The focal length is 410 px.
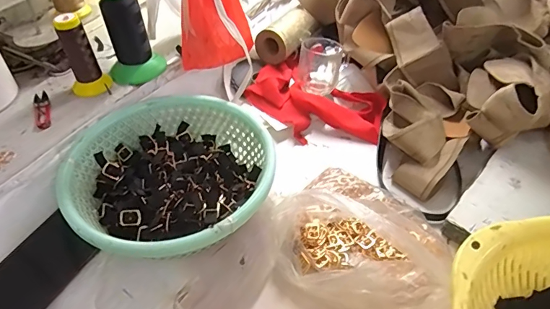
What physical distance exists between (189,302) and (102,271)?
0.405 ft

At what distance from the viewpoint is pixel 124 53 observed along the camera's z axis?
0.661 metres

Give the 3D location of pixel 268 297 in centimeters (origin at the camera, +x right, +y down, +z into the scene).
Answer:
(-0.7, 16.9, 48.9)

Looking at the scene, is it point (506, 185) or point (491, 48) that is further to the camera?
point (491, 48)

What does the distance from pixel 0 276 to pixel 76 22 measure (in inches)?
14.01

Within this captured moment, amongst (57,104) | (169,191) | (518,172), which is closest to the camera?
(169,191)

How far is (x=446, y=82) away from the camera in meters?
0.686

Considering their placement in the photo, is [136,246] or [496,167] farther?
[496,167]

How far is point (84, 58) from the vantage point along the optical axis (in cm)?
62.1

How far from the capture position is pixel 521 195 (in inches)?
21.57

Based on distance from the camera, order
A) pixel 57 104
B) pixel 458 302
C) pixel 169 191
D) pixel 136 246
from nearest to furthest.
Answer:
1. pixel 458 302
2. pixel 136 246
3. pixel 169 191
4. pixel 57 104

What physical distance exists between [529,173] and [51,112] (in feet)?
2.276

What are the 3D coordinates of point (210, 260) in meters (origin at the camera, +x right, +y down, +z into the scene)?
(-0.083, 0.135, 0.529)

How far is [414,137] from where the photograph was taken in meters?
0.579

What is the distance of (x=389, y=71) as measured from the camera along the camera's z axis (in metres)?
0.691

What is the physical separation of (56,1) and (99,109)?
10.19 inches

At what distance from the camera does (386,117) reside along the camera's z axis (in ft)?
2.174

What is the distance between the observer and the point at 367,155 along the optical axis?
647 millimetres

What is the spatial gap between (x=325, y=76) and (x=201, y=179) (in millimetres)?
325

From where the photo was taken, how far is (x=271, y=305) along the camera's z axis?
18.91 inches

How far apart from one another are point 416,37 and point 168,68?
16.17 inches

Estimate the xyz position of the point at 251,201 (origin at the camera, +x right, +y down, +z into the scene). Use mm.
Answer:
(-27, 54, 479)

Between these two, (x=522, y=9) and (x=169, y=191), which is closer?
(x=169, y=191)
